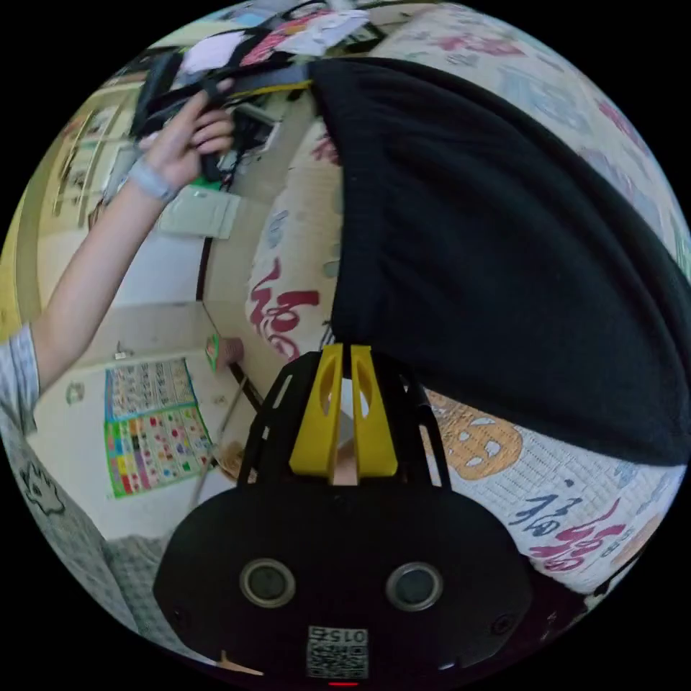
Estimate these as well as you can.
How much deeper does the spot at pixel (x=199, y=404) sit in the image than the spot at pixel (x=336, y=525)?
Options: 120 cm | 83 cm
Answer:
120 cm
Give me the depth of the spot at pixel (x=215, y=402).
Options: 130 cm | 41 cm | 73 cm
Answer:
130 cm
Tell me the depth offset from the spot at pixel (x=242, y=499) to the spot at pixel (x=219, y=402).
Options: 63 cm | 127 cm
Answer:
127 cm
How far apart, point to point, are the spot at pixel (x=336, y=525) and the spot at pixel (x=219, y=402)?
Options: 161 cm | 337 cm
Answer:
161 cm
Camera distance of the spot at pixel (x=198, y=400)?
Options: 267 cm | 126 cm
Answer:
126 cm
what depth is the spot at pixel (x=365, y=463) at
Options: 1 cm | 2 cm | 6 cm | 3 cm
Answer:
6 cm
